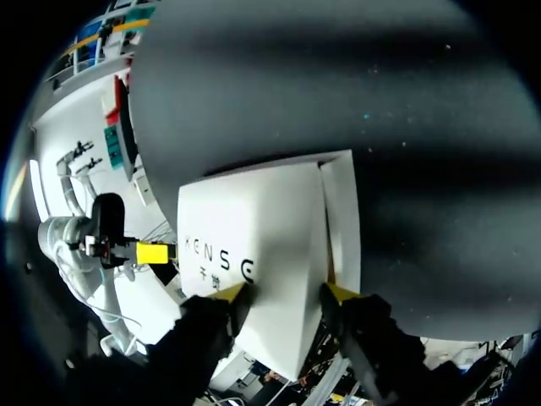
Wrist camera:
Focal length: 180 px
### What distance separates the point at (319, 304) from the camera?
108 millimetres

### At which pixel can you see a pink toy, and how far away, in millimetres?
Not in view

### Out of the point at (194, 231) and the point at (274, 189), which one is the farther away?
The point at (194, 231)

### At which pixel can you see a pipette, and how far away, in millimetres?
No pipette in this image

